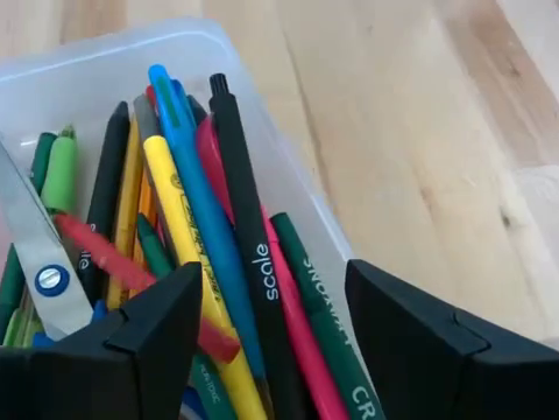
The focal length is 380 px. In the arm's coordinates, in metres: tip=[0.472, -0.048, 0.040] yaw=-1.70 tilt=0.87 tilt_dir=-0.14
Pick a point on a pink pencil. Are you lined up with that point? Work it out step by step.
Pink pencil: pixel (316, 378)
Where the gripper would land if lowered straight down: (275, 288)
Offset right in the picture ≈ 0.012 m
Offset up in the picture ≈ -0.025 m
Picture right, in the arm's axes = (cos(yaw), sin(yaw)) = (cos(-1.70), sin(-1.70)) = (-0.129, -0.992)
Picture up, in the arm's axes = (-sin(yaw), cos(yaw)) = (0.992, -0.129)
Move = offset right × picture right + offset up × picture up = 0.012 × (-0.129, -0.992) + (-0.025) × (0.992, -0.129) = (-0.026, -0.009) m
New position = tip + move = (0.472, -0.048) + (-0.026, -0.009) = (0.446, -0.057) m
Length of the move = √((-0.026)² + (-0.009)²) = 0.028 m
Lined up (within 0.02 m)? 0.028 ≥ 0.02, so no
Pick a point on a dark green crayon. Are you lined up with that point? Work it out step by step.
Dark green crayon: pixel (318, 310)
Where the gripper would land if lowered straight down: (275, 288)
Offset right in the picture ≈ 0.015 m
Offset up in the picture ≈ -0.004 m
Picture right, in the arm's axes = (cos(yaw), sin(yaw)) = (cos(-1.70), sin(-1.70)) = (-0.129, -0.992)
Picture up, in the arm's axes = (-sin(yaw), cos(yaw)) = (0.992, -0.129)
Move = offset right × picture right + offset up × picture up = 0.015 × (-0.129, -0.992) + (-0.004) × (0.992, -0.129) = (-0.006, -0.014) m
New position = tip + move = (0.472, -0.048) + (-0.006, -0.014) = (0.466, -0.062) m
Length of the move = √((-0.006)² + (-0.014)²) = 0.015 m
Lined up (within 0.02 m)? 0.015 < 0.02, so yes
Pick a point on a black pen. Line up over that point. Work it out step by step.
Black pen: pixel (290, 396)
Where the gripper would land if lowered straight down: (275, 288)
Offset right in the picture ≈ 0.004 m
Offset up in the picture ≈ -0.030 m
Picture right, in the arm's axes = (cos(yaw), sin(yaw)) = (cos(-1.70), sin(-1.70)) = (-0.129, -0.992)
Picture up, in the arm's axes = (-sin(yaw), cos(yaw)) = (0.992, -0.129)
Move = offset right × picture right + offset up × picture up = 0.004 × (-0.129, -0.992) + (-0.030) × (0.992, -0.129) = (-0.030, 0.000) m
New position = tip + move = (0.472, -0.048) + (-0.030, 0.000) = (0.442, -0.048) m
Length of the move = √((-0.030)² + 0.000²) = 0.030 m
Lined up already (within 0.02 m)? 0.030 ≥ 0.02, so no
